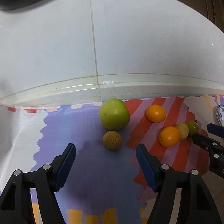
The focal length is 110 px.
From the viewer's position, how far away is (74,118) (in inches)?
7.53

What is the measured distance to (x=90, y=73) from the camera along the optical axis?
193 mm

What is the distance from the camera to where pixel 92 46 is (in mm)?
159

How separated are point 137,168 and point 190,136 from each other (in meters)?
0.120

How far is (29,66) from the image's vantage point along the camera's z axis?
0.153 m

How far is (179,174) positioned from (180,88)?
0.221m

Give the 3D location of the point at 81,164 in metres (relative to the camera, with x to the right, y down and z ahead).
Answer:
(-0.041, 0.071, 0.132)

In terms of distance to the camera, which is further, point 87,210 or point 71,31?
point 71,31

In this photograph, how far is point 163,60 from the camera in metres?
0.191

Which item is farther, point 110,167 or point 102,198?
point 110,167

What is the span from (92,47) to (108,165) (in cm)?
18.4

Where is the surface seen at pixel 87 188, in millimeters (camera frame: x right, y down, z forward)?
(-28, 92, 107)

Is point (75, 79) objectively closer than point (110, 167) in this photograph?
No

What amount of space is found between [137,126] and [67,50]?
7.01 inches

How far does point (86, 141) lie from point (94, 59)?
13.9cm

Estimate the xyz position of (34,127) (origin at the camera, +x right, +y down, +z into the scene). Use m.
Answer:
(-0.152, 0.029, 0.178)

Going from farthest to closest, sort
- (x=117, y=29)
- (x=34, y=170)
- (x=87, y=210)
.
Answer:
(x=117, y=29) → (x=34, y=170) → (x=87, y=210)

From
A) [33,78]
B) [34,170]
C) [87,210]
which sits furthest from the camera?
[33,78]

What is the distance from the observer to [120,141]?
0.142m

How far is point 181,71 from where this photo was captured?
0.210 m

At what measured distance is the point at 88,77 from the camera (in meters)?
0.198

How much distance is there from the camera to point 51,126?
18.1 centimetres

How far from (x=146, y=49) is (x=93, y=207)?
0.254 m
